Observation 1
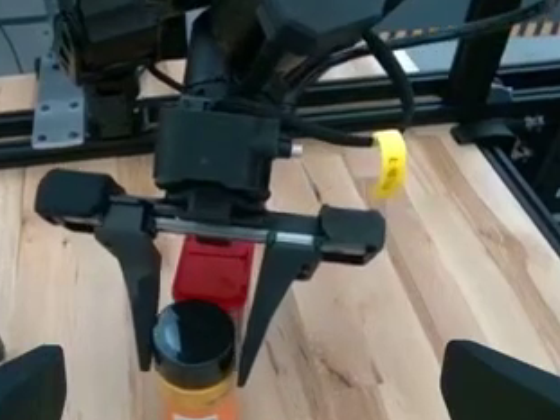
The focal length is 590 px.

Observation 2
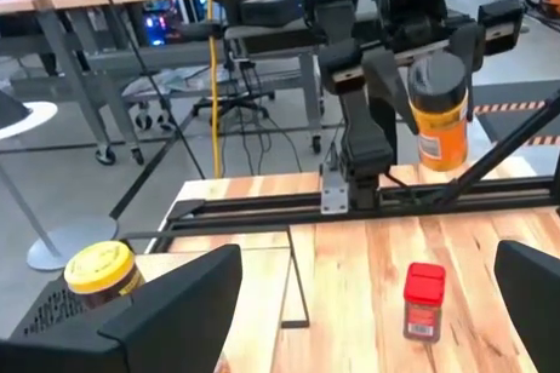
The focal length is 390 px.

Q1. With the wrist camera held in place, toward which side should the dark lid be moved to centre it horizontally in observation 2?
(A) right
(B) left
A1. (B)

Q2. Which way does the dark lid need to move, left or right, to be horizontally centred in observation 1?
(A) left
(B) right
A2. (B)

